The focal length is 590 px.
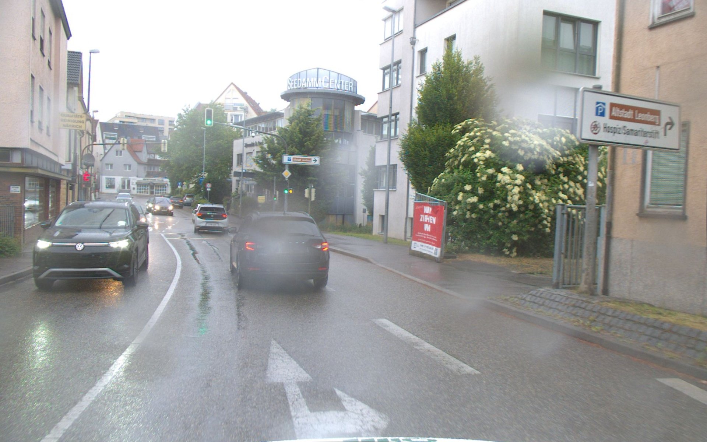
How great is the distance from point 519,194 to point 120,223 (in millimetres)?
12324

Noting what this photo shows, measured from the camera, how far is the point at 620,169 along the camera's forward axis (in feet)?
36.6

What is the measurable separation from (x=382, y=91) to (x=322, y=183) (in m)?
18.9

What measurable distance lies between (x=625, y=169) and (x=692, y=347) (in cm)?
549

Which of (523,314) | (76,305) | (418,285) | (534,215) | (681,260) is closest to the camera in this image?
(523,314)

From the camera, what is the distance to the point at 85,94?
4331 centimetres

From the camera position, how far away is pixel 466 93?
23519 mm

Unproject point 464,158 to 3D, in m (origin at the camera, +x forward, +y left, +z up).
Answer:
(21.78, -3.85, 2.06)

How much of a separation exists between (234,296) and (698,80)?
27.5 feet

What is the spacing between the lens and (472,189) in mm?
21542

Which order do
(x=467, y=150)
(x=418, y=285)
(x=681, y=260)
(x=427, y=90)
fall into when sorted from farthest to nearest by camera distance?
1. (x=427, y=90)
2. (x=467, y=150)
3. (x=418, y=285)
4. (x=681, y=260)

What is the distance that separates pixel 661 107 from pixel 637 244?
2.51m

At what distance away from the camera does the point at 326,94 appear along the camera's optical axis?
6081 cm

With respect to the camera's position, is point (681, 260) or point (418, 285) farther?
point (418, 285)

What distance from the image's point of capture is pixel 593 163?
20795 millimetres

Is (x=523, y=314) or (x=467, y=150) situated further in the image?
(x=467, y=150)

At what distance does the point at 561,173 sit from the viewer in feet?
70.3

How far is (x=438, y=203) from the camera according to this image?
21548 mm

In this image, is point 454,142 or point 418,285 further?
point 454,142

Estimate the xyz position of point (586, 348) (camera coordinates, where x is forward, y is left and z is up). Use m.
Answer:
(6.89, -2.64, -1.45)

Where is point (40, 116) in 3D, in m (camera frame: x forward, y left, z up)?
(21.72, 11.65, 3.52)

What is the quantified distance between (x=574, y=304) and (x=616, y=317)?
2.75ft

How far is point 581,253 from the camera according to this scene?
12974 mm
